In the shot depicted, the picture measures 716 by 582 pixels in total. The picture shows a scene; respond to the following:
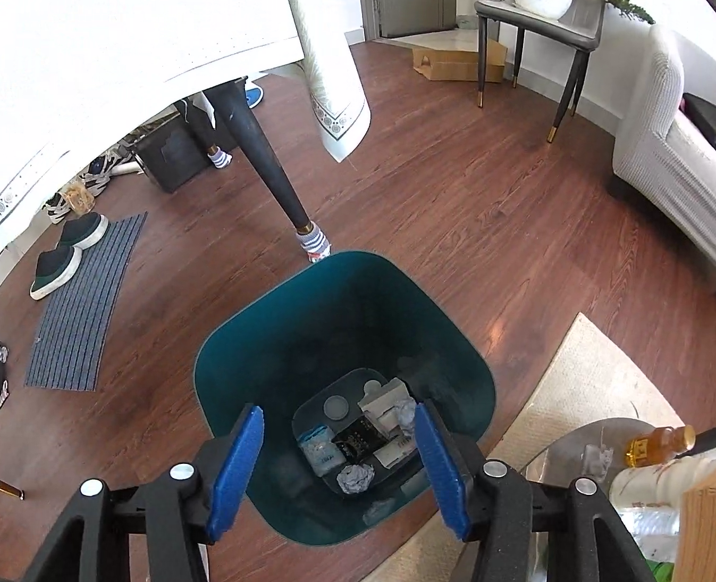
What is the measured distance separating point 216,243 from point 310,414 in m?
0.47

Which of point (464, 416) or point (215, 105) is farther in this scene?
point (215, 105)

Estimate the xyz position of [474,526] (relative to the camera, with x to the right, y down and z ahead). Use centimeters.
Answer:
(2.9, 5.4, 5.9)

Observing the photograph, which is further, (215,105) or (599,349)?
(599,349)

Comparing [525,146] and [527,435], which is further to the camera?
[525,146]

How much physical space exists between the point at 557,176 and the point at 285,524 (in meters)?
1.05

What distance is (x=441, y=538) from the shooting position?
38.3 centimetres

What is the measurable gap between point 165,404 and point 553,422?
0.72 m

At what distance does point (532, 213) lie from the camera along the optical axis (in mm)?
727

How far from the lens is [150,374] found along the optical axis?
0.56m

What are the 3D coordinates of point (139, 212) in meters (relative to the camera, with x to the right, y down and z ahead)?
(-0.688, -0.268, 0.851)

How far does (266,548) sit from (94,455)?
0.44 meters

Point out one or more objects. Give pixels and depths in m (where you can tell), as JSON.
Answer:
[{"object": "pale blue packet", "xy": [320, 450], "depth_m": 0.453}, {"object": "dark teal trash bin", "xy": [243, 346], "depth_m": 0.324}, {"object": "black packet", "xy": [358, 438], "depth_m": 0.435}, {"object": "bottle", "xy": [658, 445]}, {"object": "beige rug", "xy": [578, 389], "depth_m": 0.489}]

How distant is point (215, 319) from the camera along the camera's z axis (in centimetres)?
61.9

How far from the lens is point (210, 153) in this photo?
2.798ft

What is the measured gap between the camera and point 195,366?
10.37 inches

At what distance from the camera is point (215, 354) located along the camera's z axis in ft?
0.96

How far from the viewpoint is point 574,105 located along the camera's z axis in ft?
3.34
